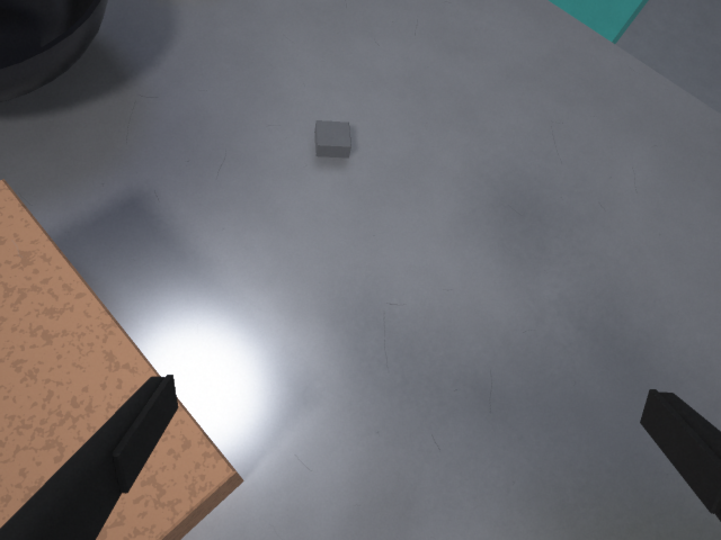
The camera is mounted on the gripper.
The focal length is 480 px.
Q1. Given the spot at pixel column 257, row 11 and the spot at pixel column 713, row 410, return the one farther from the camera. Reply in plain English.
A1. Of the spot at pixel column 257, row 11 and the spot at pixel column 713, row 410, the more distant from the viewpoint is the spot at pixel column 257, row 11.

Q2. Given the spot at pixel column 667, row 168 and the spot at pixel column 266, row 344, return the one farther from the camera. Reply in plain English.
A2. Of the spot at pixel column 667, row 168 and the spot at pixel column 266, row 344, the more distant from the viewpoint is the spot at pixel column 667, row 168.

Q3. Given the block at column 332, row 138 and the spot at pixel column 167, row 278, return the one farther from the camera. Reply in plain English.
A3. Of the block at column 332, row 138 and the spot at pixel column 167, row 278, the more distant from the viewpoint is the block at column 332, row 138.

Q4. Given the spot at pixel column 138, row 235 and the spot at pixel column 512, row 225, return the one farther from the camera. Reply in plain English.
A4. Of the spot at pixel column 138, row 235 and the spot at pixel column 512, row 225, the more distant from the viewpoint is the spot at pixel column 512, row 225.

